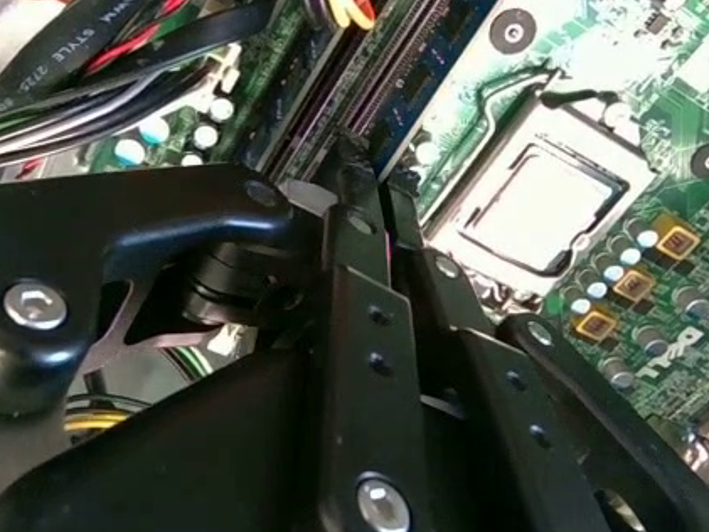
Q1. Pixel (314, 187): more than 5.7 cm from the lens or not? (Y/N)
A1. Y.

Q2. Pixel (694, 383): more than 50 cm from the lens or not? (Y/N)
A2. N.

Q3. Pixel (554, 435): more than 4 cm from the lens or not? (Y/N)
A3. Y.

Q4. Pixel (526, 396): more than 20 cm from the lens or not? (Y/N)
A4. N.

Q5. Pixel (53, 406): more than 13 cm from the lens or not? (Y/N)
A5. N.

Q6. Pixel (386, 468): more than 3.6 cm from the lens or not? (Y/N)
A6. Y.

